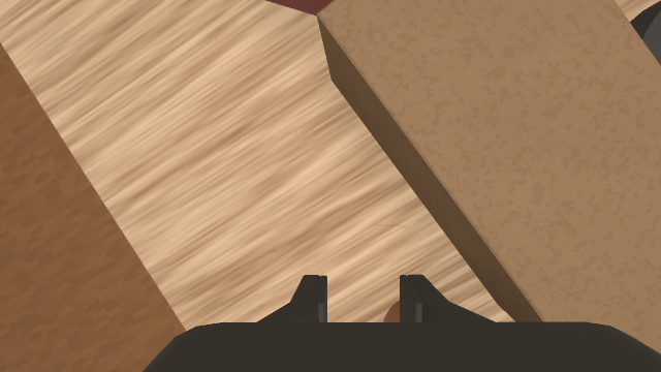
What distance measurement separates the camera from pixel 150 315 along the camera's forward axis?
1.172 meters

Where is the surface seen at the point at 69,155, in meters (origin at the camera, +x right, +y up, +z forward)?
(-0.870, 0.102, 1.148)

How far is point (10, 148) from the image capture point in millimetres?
1158

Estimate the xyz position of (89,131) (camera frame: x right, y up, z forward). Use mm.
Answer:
(-158, 35, 225)

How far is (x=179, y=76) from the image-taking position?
0.219m

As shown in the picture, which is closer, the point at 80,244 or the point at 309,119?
the point at 309,119

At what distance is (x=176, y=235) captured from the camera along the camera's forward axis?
8.92 inches

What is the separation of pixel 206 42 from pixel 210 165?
0.253ft

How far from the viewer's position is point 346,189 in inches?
8.58

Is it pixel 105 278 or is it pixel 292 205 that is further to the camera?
pixel 105 278

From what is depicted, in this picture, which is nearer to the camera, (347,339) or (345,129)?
(347,339)

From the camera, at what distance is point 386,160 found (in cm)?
21.5

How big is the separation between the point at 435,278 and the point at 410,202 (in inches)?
2.02

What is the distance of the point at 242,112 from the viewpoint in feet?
0.717

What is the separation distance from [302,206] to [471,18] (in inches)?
5.59

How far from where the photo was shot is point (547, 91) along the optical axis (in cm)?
11.5

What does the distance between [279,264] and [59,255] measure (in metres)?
1.318
